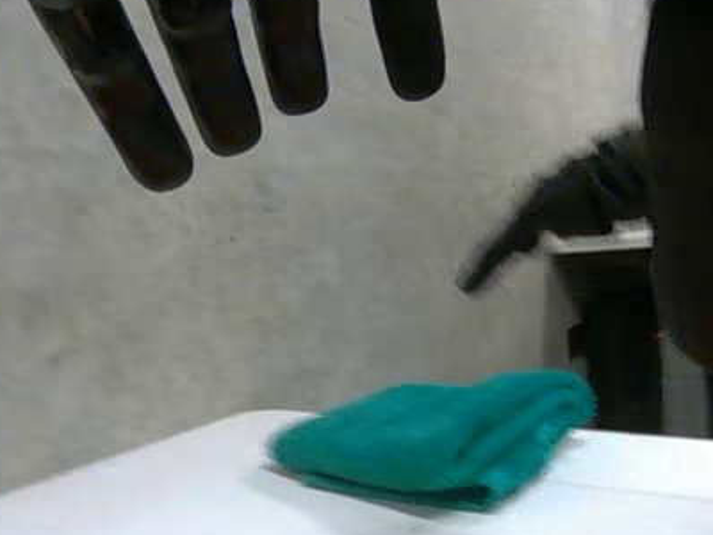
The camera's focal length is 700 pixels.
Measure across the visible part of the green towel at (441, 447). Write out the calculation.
Physical size ≈ 22.1 cm
Opposite edges: (284, 467), (565, 433)
Size in the image = sqrt((565 - 284)^2 + (467 - 433)^2) = 283 px
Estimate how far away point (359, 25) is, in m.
1.06
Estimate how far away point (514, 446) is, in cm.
48.4
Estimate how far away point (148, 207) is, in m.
0.74
